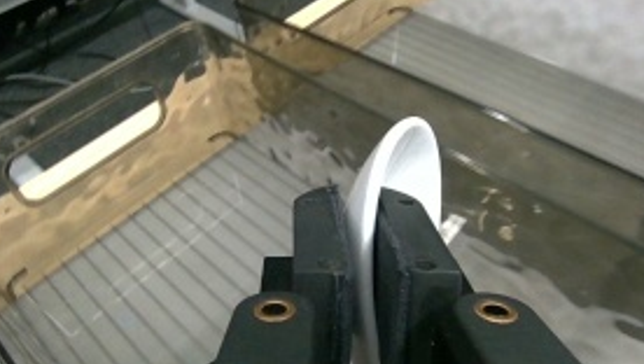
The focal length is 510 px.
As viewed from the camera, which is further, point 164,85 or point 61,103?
point 164,85

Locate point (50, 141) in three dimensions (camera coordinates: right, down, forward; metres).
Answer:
(-0.126, -0.019, 0.231)

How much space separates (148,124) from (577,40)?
258 mm

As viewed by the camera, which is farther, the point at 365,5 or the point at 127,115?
the point at 365,5

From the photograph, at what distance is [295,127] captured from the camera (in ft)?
0.830

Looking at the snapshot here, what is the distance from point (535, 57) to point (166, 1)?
1.678m

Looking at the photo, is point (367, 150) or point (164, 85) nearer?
point (367, 150)

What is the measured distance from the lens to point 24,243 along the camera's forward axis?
240mm

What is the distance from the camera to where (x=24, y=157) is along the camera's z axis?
0.224 meters

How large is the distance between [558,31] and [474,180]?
0.608ft

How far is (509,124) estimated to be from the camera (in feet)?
0.633

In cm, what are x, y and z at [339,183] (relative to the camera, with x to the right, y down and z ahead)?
(0.9, 0.1, 25.7)

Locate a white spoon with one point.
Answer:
(407,183)

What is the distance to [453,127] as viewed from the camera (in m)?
0.213

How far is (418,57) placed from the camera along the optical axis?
13.70 inches

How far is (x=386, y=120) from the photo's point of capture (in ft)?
0.654

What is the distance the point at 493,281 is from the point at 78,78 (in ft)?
5.205

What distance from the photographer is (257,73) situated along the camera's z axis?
0.249 metres
